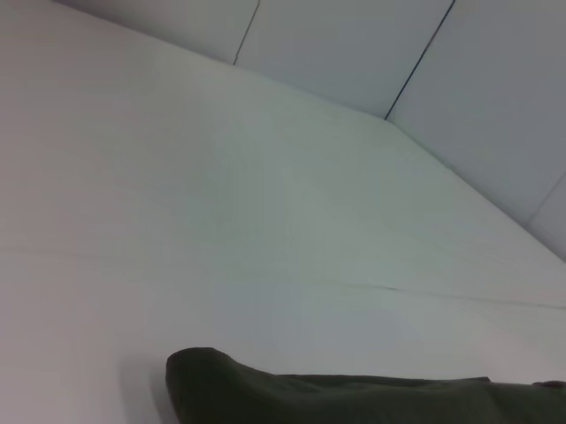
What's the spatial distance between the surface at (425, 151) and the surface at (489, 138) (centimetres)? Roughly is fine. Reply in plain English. approx 13cm
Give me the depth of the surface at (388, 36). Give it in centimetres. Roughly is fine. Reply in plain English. It's about 103cm away.
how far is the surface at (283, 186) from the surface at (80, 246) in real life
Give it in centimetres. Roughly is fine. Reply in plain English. Looks like 26cm.
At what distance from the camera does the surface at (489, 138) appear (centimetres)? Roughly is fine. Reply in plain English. Roughly 96cm.
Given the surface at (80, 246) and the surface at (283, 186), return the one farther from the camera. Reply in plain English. My answer is the surface at (283, 186).
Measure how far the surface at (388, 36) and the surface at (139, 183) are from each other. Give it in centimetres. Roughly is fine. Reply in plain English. Approximately 76cm.
